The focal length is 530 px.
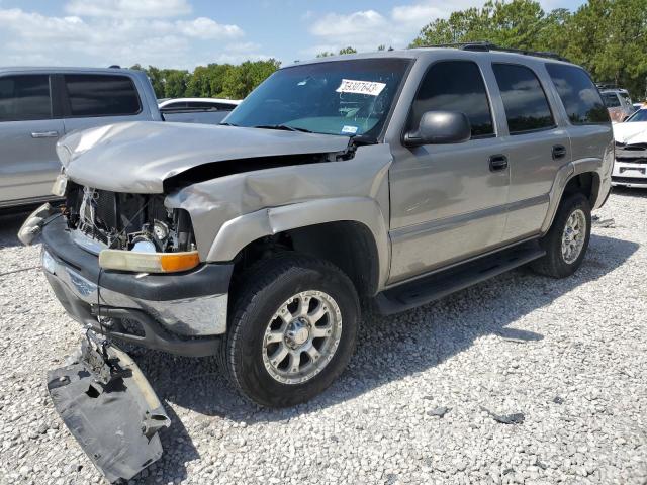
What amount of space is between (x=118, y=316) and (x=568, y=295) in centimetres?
368

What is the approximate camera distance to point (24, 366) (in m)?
3.26

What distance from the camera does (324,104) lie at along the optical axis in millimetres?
3398

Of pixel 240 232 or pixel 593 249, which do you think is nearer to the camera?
pixel 240 232

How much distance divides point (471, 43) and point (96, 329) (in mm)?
3283

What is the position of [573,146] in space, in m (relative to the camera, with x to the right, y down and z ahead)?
(2.13, -0.82, 4.48)

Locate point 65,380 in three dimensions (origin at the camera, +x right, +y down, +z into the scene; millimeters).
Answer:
(-1371, 732, 2799)

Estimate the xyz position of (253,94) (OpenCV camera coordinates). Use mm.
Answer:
(-544, -1147, 4086)

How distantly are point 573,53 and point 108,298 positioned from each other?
33854 millimetres

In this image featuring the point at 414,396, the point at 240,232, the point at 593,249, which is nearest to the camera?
the point at 240,232

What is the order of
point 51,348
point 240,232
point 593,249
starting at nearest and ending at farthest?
point 240,232, point 51,348, point 593,249

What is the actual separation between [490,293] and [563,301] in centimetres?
58

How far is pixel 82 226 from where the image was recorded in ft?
9.66

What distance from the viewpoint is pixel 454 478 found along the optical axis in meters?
2.34

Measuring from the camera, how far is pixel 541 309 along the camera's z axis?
13.8ft

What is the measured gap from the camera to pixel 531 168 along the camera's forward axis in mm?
4027

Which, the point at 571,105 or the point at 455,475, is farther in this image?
the point at 571,105

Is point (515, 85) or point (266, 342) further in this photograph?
point (515, 85)

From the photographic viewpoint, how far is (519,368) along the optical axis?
10.7 ft

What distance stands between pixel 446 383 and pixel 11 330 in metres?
3.02

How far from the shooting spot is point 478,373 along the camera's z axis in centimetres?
322

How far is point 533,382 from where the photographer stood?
10.2ft

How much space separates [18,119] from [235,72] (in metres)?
53.4
